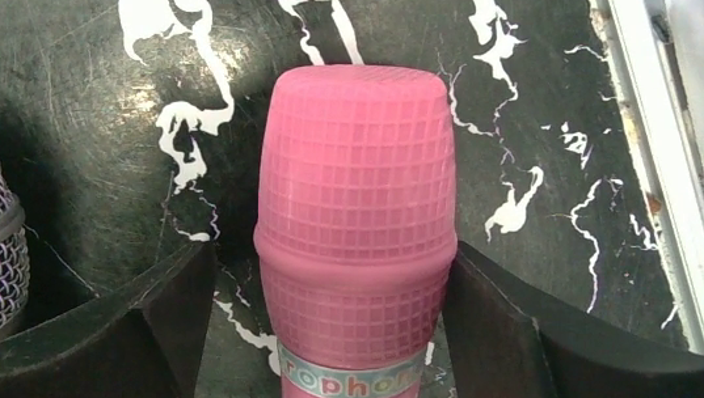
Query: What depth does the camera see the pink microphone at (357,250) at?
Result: Around 4.2 inches.
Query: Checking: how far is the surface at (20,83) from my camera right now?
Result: Around 5.3 inches.
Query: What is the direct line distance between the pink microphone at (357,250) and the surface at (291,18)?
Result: It comes to 2.5 inches.
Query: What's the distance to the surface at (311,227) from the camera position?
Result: It's roughly 4.2 inches from the lens.
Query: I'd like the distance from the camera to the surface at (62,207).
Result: Roughly 5.7 inches.
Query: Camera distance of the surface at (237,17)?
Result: Around 5.4 inches.
